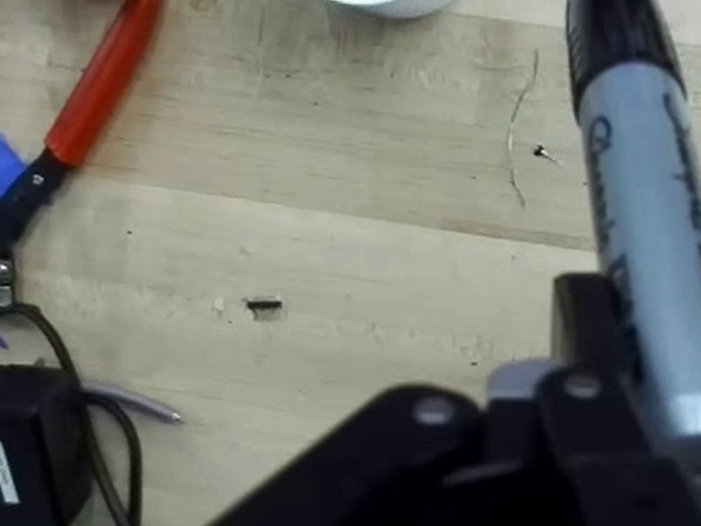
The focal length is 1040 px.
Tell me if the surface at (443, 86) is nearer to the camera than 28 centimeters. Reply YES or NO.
NO
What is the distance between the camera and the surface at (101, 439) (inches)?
About 19.6 inches from the camera.
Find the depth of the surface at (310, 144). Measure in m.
0.458 meters or so.
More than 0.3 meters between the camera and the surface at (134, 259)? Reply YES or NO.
YES
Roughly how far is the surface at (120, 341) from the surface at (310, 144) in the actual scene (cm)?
About 12.6 centimeters.
